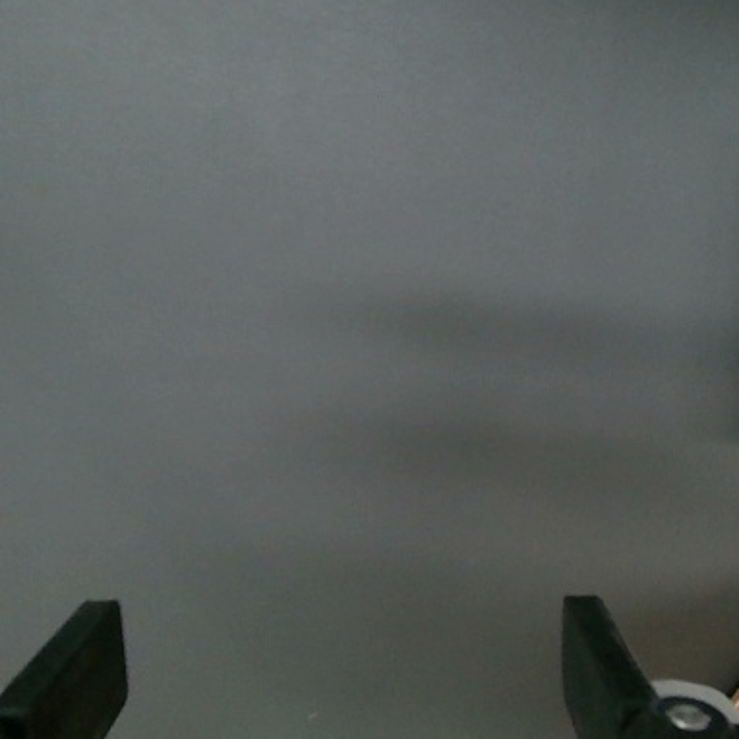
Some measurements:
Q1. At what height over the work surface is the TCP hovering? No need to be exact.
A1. 380 millimeters.

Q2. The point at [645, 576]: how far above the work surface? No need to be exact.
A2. 0 millimeters.

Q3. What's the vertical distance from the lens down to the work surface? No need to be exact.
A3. 522 millimeters.

